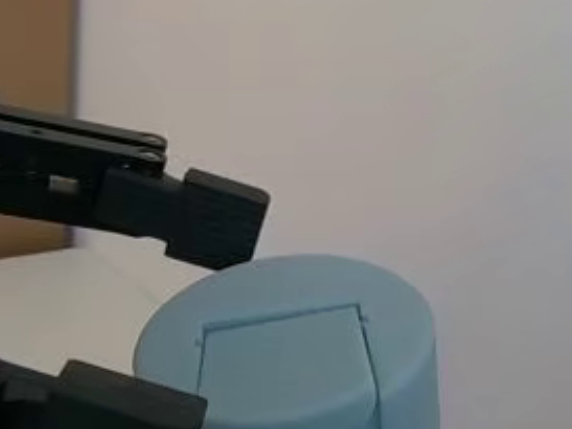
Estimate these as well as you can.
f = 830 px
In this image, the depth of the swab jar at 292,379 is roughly 11.7 centimeters.
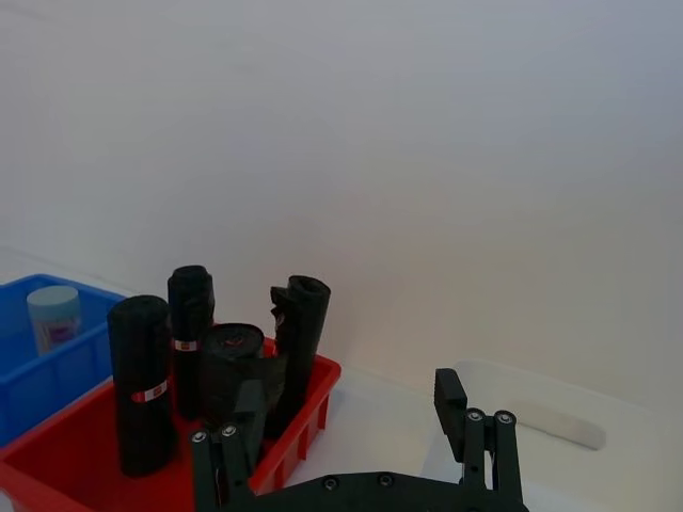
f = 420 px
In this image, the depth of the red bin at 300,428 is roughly 35.2 centimeters.
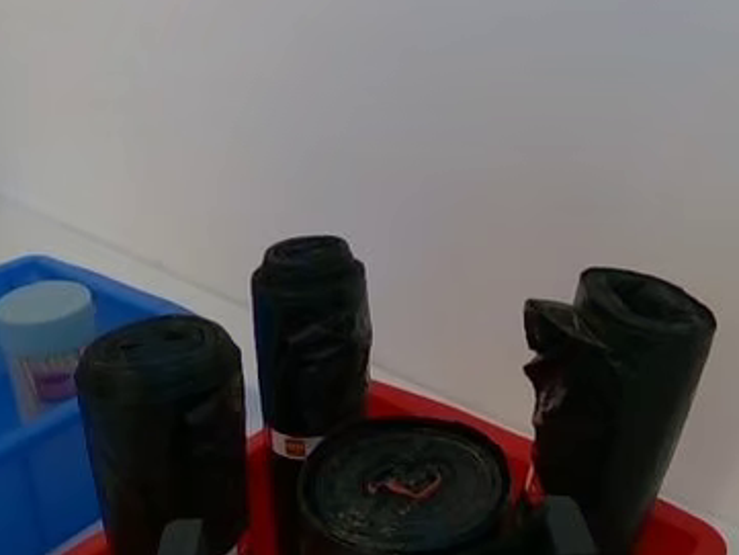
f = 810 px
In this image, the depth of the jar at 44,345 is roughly 40.8 centimeters.
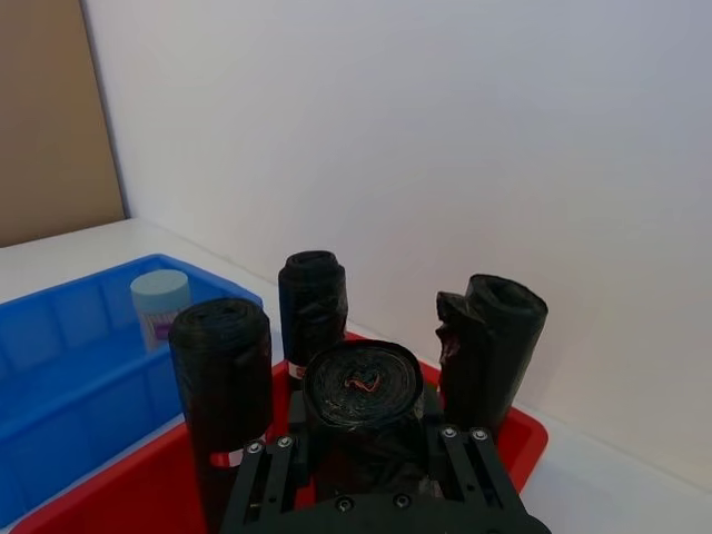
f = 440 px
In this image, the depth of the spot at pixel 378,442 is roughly 13.6 centimeters.
